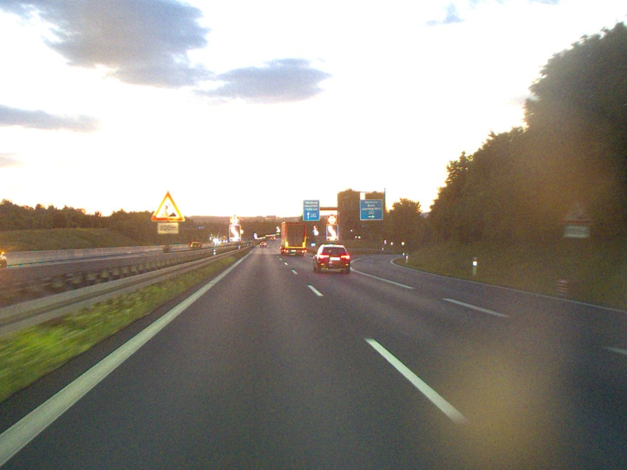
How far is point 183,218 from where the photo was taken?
97.7 feet

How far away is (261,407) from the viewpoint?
7944mm

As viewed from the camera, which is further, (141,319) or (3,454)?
(141,319)

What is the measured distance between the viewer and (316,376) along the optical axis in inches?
384

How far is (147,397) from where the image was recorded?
812 cm

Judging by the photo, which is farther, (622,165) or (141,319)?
(622,165)

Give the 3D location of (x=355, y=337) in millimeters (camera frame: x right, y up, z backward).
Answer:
(673, -1591, -13813)

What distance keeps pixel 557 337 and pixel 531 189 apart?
31.8 meters

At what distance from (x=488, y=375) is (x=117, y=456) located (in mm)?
5340

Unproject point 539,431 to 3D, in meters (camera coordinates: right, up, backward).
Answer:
(1.86, -1.54, -7.04)

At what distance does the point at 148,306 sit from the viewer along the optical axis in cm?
1914

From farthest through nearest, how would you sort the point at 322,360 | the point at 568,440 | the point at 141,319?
the point at 141,319 > the point at 322,360 > the point at 568,440

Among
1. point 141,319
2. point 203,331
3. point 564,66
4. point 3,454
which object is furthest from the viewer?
point 564,66

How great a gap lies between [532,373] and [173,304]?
473 inches

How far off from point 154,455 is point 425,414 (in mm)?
2742

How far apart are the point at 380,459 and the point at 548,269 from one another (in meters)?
30.2

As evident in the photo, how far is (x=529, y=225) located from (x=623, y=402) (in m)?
41.0

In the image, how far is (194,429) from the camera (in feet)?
22.6

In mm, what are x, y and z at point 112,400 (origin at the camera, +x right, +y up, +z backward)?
(-1937, -1520, -8078)

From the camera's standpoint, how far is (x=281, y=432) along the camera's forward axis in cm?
688

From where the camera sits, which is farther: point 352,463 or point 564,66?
point 564,66

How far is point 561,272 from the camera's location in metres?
36.1

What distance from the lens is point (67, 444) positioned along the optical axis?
20.6ft
